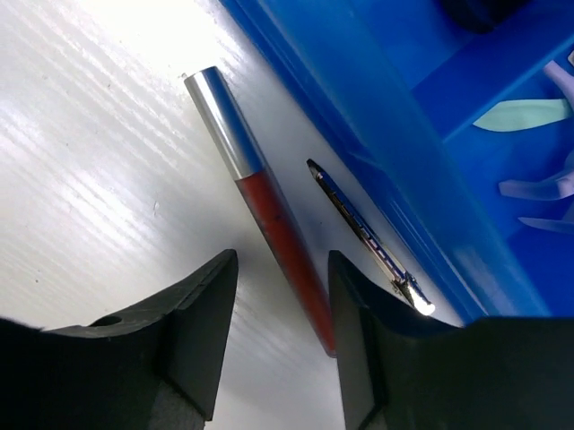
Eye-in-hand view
Tell me the distance from the viewpoint to the spot at pixel (359, 194). A rough figure will do. Answer: roughly 15 centimeters
From where this photo was taken, how far away is the spot at pixel (273, 72)? A rough figure will do. Answer: roughly 13 centimeters
Say how far the spot at pixel (310, 339) is from the spot at pixel (108, 63). A rough figure will do. Answer: roughly 14 centimeters
What is the depth value of the spot at pixel (100, 226)? A rough figure will do. Answer: roughly 14 centimeters
Relative to the camera, is the spot at pixel (252, 384) nearer than the spot at pixel (108, 63)? Write 1 for yes and 0 for no. Answer: 0
What's the z-distance of the spot at pixel (410, 38) from the camera? A rough figure will do. Answer: roughly 13 centimeters
distance from camera to the spot at pixel (310, 339)? A rough figure will do. Answer: roughly 17 centimeters
